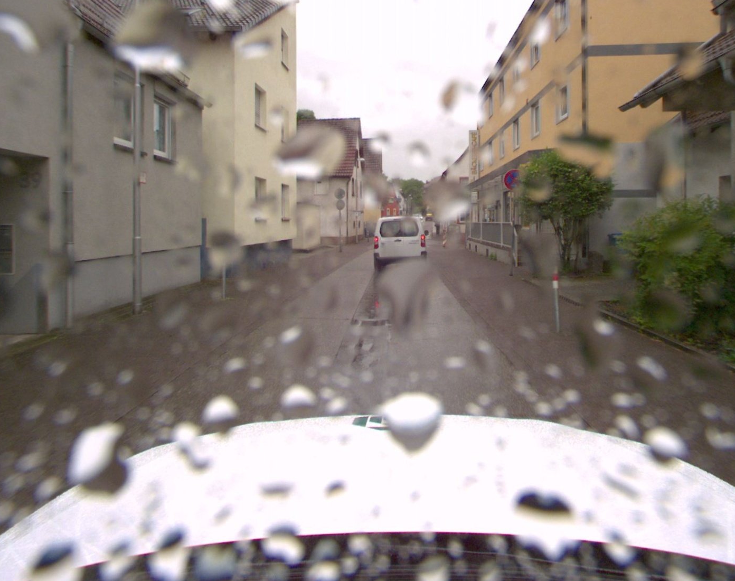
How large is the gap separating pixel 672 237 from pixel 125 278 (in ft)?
28.3

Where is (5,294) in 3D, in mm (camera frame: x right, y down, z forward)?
(-4903, 17, 7203)

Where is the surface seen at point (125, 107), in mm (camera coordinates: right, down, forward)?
(-3827, -2871, 7941)

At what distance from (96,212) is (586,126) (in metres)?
12.0

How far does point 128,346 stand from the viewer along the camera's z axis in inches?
257

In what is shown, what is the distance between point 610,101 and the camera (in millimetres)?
13110

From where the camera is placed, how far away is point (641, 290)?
6.52 meters

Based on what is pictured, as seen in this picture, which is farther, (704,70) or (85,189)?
(85,189)

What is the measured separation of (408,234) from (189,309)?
342 inches

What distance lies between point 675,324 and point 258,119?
13204 mm

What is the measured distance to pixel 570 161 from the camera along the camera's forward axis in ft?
38.8

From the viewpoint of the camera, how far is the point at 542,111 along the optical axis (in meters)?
17.7

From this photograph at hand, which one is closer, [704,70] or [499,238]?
[704,70]

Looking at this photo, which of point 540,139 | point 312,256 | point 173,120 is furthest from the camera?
point 312,256

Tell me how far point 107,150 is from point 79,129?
0.81 m

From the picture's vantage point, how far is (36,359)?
5.90 m

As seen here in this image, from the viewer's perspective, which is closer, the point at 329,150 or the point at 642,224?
the point at 642,224

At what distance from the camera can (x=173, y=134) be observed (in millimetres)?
11035

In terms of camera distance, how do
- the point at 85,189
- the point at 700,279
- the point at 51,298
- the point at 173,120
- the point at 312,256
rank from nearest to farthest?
the point at 700,279 → the point at 51,298 → the point at 85,189 → the point at 173,120 → the point at 312,256

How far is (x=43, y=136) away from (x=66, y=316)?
2.48 metres

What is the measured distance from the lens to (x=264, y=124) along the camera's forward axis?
1611cm

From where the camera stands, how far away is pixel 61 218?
288 inches

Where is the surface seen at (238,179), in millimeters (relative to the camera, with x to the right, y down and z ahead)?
(-3508, -3005, 13736)
